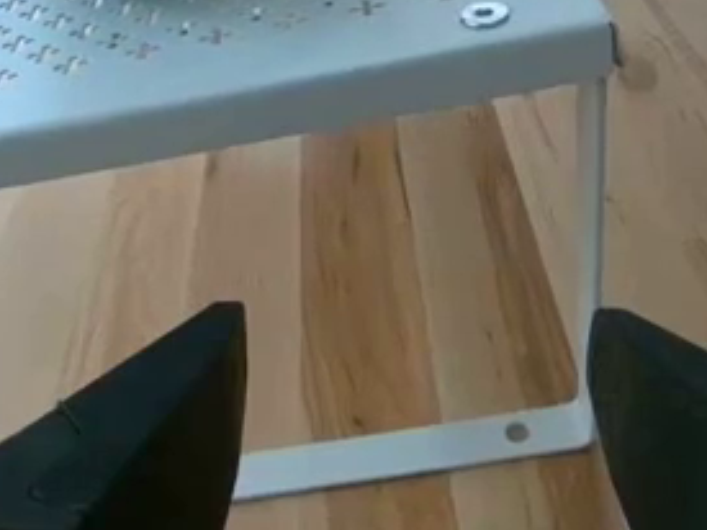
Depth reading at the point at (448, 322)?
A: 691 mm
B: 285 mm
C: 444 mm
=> B
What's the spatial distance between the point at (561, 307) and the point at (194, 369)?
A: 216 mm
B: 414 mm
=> A
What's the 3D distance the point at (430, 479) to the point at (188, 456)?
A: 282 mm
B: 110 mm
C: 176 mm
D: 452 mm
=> C
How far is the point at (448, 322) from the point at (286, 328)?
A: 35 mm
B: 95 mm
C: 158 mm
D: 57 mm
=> D
